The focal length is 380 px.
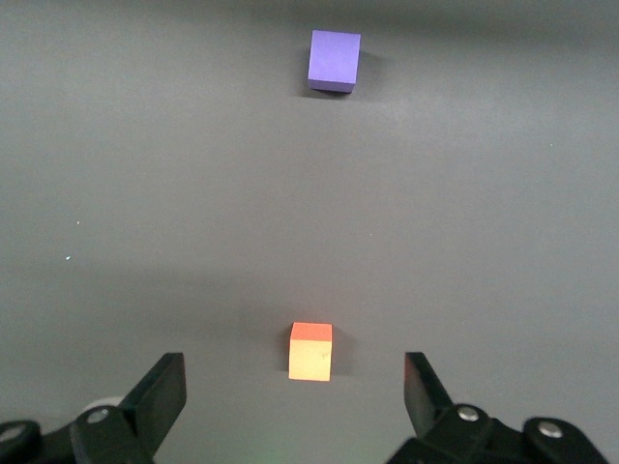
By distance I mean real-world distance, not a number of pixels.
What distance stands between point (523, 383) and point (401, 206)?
1.152ft

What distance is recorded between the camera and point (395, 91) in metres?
0.528

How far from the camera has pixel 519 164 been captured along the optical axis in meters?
0.539

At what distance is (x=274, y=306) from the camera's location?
0.590 metres

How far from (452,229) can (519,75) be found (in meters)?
0.233

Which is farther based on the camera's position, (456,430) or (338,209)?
(338,209)

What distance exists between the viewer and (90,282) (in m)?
0.595

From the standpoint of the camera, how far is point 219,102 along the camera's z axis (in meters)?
0.540

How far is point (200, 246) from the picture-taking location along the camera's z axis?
57.8 centimetres

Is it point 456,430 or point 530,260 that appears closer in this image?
point 456,430

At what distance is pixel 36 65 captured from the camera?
1.776 feet

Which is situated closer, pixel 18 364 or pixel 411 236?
pixel 411 236

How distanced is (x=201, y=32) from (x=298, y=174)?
241 millimetres

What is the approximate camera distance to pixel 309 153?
21.56 inches

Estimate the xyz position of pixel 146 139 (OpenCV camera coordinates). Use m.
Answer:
(-0.246, -0.139, 0.553)

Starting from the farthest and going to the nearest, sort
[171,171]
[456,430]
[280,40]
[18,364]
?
1. [18,364]
2. [171,171]
3. [280,40]
4. [456,430]

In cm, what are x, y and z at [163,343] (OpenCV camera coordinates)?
(-24.2, 18.0, 60.8)

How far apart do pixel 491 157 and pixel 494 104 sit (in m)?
0.073

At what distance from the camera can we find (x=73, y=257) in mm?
589

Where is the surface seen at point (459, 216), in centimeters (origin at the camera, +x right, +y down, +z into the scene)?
(22.0, -2.6, 55.5)

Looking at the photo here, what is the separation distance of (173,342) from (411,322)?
0.384m

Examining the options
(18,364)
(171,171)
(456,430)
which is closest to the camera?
(456,430)

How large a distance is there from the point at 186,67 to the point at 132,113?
10.6cm
